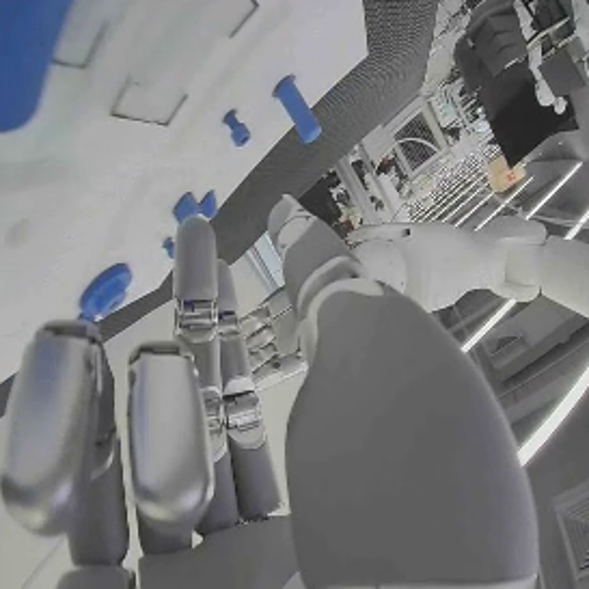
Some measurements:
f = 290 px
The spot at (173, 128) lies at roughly 15.6 cm from the camera.
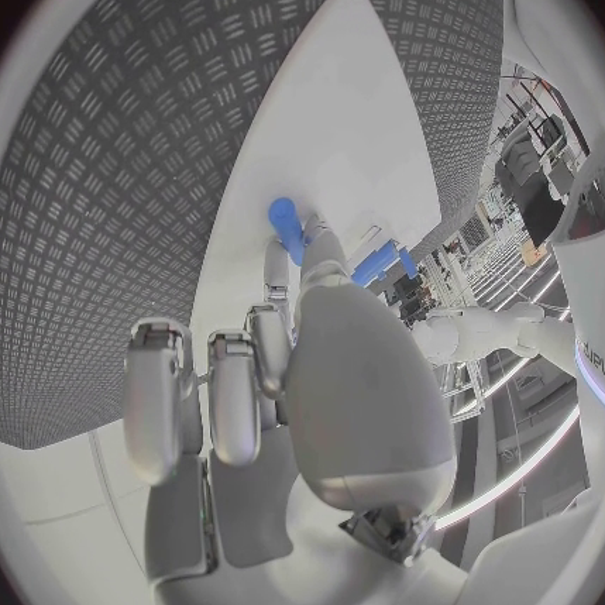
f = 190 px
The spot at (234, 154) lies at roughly 6.8 cm from the camera.
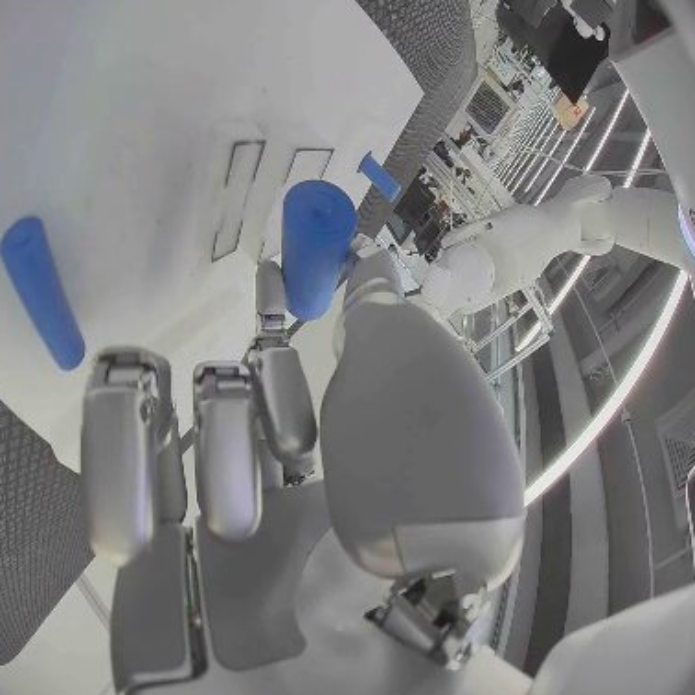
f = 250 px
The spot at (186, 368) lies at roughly 19.4 cm from the camera.
